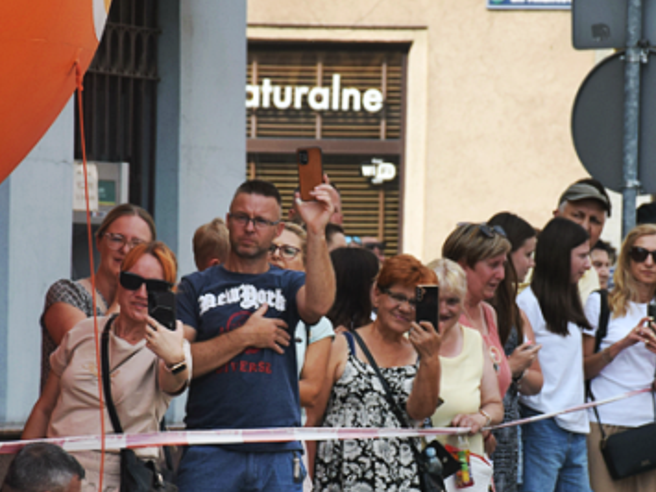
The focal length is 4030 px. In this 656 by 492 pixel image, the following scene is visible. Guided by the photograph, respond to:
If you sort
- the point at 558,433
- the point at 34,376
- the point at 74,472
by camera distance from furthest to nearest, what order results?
the point at 34,376 > the point at 558,433 > the point at 74,472

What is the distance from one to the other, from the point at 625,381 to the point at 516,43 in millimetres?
18668

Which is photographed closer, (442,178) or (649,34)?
(649,34)

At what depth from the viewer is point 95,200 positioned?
2272cm

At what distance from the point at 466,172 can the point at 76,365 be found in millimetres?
23702

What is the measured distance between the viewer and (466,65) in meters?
36.5

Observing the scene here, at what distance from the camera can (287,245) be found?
53.7ft

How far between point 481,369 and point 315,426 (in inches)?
40.8

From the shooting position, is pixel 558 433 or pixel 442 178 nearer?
pixel 558 433

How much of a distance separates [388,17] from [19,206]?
50.7 ft

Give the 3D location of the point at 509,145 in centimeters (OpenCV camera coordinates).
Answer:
(164, -91, 3641)

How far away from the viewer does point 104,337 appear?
42.5ft

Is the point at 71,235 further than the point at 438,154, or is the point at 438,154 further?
the point at 438,154

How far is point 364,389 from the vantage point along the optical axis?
14.6 m

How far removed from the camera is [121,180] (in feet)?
77.0

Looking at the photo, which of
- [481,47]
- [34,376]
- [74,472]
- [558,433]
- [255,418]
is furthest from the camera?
[481,47]

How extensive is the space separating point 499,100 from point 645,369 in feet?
60.8

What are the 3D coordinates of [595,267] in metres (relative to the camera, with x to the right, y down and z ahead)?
(1.40, 0.11, 20.95)

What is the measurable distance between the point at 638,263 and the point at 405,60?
19.2 m

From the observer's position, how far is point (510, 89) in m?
36.3

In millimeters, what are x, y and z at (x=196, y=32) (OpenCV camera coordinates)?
(-787, -1280, 24206)

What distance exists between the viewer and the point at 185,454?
1362cm

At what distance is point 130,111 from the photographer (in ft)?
77.7
